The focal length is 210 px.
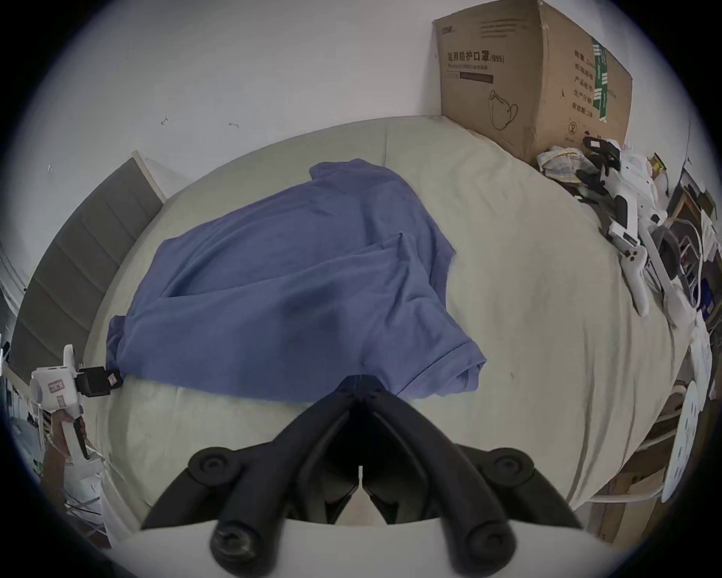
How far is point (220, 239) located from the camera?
32.0 centimetres

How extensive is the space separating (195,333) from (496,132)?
2.750 feet

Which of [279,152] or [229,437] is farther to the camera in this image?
[279,152]

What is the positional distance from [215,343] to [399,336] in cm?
20.1

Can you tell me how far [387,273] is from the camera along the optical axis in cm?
20.9

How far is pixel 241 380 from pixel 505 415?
24.4 cm

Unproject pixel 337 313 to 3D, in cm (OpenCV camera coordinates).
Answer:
(-2.2, 2.2, 19.4)

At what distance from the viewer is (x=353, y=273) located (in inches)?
8.23

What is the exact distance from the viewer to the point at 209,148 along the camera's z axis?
692 mm

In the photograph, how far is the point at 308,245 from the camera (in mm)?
273

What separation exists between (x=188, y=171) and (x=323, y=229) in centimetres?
108.1

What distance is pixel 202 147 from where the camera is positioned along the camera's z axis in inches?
26.71

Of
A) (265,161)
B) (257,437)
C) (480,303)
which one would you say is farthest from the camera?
(265,161)

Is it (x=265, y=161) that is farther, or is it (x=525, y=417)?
(x=265, y=161)

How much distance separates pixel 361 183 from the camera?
1.058 ft

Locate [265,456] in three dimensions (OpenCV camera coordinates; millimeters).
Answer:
(-29, 51, 48)

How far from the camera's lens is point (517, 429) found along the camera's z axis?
11.9cm

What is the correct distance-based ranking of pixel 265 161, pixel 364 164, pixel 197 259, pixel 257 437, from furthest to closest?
1. pixel 265 161
2. pixel 364 164
3. pixel 197 259
4. pixel 257 437

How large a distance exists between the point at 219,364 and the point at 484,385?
26.1 centimetres

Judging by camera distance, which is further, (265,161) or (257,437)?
(265,161)

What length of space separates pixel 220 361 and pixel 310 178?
1.258 feet

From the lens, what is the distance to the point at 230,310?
0.217 meters

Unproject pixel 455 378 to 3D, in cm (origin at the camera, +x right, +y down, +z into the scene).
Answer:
(7.6, 7.1, 15.1)
